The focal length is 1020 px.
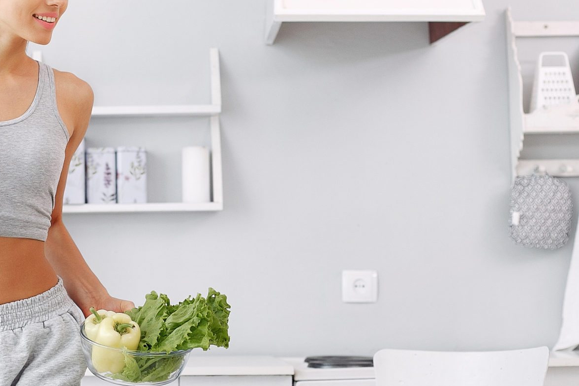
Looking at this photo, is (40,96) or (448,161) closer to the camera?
(40,96)

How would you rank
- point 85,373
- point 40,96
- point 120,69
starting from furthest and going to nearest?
point 120,69
point 85,373
point 40,96

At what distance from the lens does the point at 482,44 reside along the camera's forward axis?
3.44 metres

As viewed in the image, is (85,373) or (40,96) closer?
(40,96)

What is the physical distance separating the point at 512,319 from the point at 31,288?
6.64 ft

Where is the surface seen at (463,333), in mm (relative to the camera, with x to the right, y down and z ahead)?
(556, 452, 3380)

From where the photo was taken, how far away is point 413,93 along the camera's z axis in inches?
134

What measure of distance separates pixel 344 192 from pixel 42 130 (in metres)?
1.67

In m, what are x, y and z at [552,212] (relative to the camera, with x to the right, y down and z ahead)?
(0.82, 0.06, 3.33)

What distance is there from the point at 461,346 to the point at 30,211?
76.4 inches

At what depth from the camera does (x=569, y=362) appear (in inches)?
117

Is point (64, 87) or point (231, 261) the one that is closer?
point (64, 87)

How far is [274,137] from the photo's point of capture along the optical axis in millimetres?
3334

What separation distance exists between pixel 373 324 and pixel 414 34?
96cm

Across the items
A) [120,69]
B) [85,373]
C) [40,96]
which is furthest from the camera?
[120,69]

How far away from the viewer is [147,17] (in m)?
3.30

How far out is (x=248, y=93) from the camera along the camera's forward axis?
3.33m

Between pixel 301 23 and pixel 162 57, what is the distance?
1.53 feet

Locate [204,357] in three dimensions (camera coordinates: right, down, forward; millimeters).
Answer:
(-259, 498, 3101)

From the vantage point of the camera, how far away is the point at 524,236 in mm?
3337

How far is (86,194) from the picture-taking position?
3.12 meters

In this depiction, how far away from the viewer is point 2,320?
5.61ft

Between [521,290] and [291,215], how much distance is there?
2.57ft
